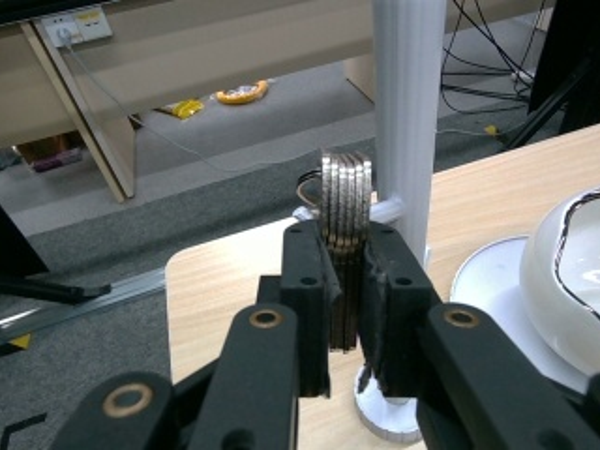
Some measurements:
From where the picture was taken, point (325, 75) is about two hundred thirty-three centimetres away.
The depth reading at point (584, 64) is one hundred twenty-eight centimetres.
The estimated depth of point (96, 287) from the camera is one hundred twenty-seven centimetres.
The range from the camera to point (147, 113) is two hundred twenty-two centimetres.
